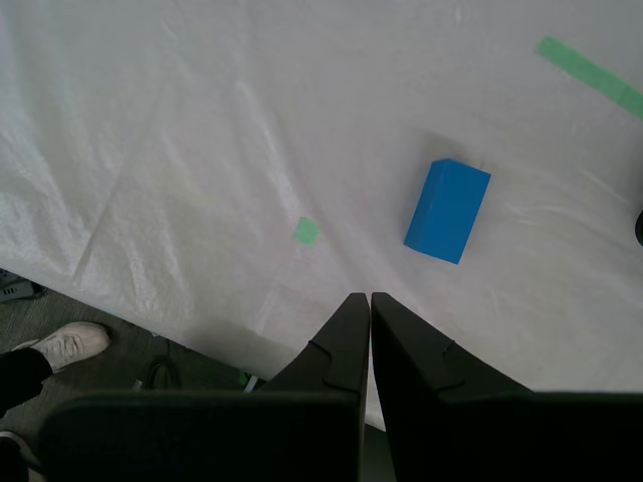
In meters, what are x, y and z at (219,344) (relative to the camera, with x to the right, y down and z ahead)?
(-0.100, 0.092, 0.359)

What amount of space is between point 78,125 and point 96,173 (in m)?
0.042

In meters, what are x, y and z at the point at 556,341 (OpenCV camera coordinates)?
(0.224, 0.097, 0.385)

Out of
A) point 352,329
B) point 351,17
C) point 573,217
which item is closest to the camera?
point 352,329

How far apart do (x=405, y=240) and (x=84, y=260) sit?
0.283 m

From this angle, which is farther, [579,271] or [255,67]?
[579,271]

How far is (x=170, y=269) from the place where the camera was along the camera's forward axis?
0.347 meters

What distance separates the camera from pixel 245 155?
341 mm

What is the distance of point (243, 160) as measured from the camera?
0.341 metres

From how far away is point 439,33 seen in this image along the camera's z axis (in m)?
0.337

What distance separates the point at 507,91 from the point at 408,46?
98mm

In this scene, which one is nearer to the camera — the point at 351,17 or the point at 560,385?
the point at 351,17

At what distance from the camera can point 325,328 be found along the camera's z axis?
8.0 centimetres

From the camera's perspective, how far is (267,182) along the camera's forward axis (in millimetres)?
345

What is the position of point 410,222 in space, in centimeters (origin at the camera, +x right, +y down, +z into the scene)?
(7.4, -2.0, 36.0)

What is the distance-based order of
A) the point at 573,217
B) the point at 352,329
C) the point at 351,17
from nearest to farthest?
the point at 352,329
the point at 351,17
the point at 573,217

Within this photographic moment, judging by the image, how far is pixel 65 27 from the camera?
1.047 ft

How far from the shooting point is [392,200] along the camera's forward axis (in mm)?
357

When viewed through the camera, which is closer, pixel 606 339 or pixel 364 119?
pixel 364 119

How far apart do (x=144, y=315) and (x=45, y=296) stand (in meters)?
0.970

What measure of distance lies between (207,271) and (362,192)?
0.508ft

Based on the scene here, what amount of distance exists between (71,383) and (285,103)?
116.3 centimetres

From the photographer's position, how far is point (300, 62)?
13.19 inches
